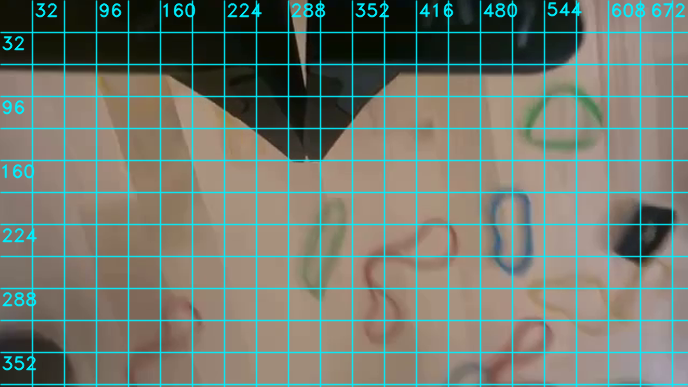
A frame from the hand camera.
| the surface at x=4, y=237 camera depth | 26.6 cm. |
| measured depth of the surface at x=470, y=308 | 30.5 cm. |
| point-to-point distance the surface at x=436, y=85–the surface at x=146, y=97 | 21.7 cm. |
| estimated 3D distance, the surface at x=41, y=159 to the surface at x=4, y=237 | 6.8 cm. |
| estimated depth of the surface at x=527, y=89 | 27.5 cm. |
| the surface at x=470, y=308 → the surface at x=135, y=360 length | 28.8 cm. |
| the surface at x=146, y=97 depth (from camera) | 25.6 cm. |
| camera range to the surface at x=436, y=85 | 26.9 cm. |
